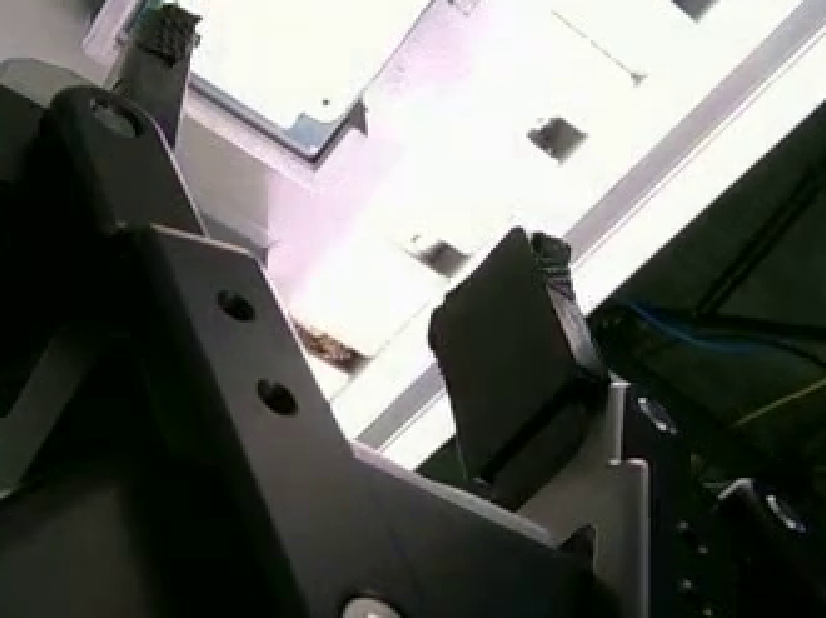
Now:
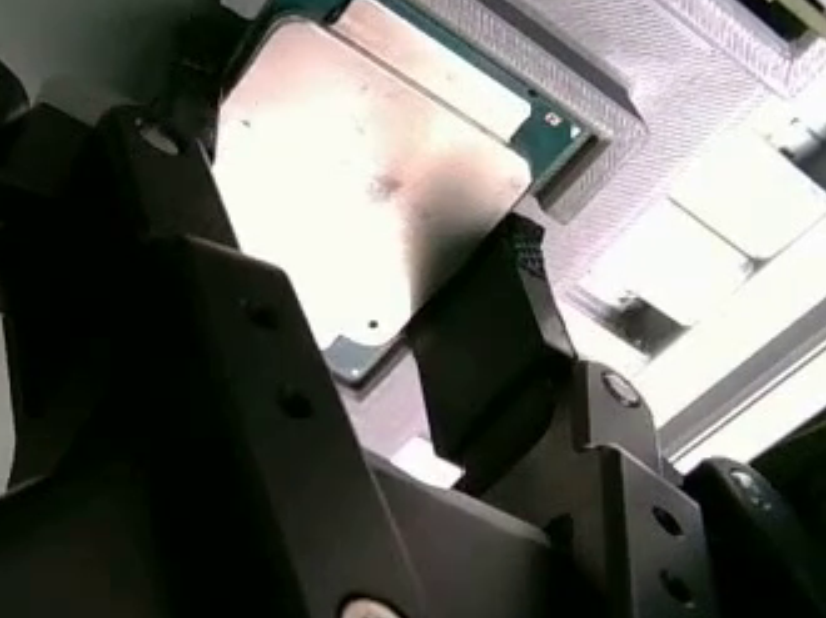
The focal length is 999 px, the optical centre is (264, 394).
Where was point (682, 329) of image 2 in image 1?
[583, 136]
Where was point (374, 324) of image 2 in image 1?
[326, 102]
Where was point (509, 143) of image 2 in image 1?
out of view
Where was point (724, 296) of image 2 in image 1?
[614, 104]
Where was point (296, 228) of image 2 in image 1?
[266, 22]
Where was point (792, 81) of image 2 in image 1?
out of view
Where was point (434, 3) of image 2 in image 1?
out of view
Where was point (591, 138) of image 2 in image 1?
out of view
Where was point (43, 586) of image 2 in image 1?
on the gripper
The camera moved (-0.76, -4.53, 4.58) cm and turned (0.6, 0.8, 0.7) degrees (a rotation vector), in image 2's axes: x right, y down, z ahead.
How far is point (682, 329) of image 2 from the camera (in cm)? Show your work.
Match in image 1: (583, 136)
Lens distortion: small
Without the rotation = (583, 136) rotated by (-0.6, -0.8, -0.7) degrees = (564, 144)
Disparity in y = 144 − 329 = -185 px
Pixels from centre = 144 − 394 = -250 px
Depth = (focal length × move down − pixels from centre × move ahead) ÷ disparity = (999 × (-4.53) − (-250) × 4.58) ÷ (-185) = (-4525.47 − (-1145)) ÷ (-185) = -3380.47 ÷ (-185) = 18.3 cm
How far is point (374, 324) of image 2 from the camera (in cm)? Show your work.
Match in image 1: (326, 102)
Lens distortion: small
Without the rotation = (326, 102) rotated by (-0.6, -0.8, -0.7) degrees = (308, 113)
Disparity in y = 113 − 324 = -211 px
Pixels from centre = 113 − 394 = -281 px
Depth = (focal length × move down − pixels from centre × move ahead) ÷ disparity = (999 × (-4.53) − (-281) × 4.58) ÷ (-211) = (-4525.47 − (-1286.98)) ÷ (-211) = -3238.49 ÷ (-211) = 15.3 cm
